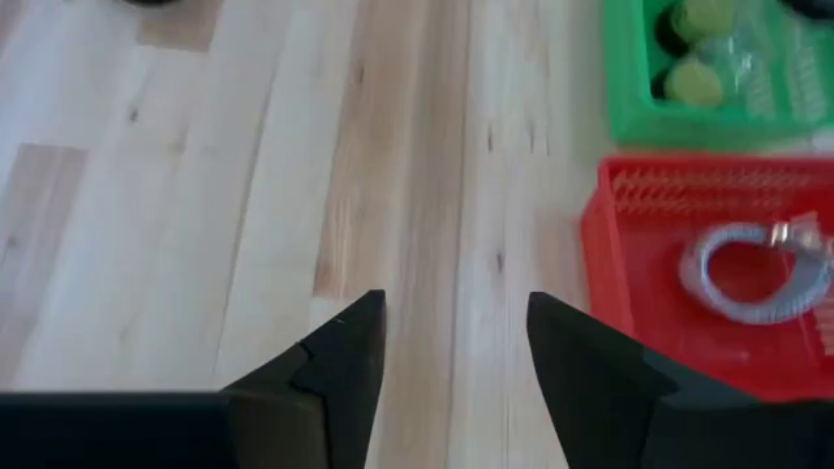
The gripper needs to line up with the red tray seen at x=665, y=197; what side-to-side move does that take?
Right 12.5 cm
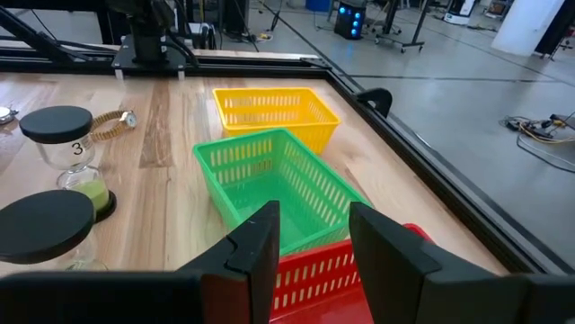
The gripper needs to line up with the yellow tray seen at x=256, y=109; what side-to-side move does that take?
Left 5.8 cm
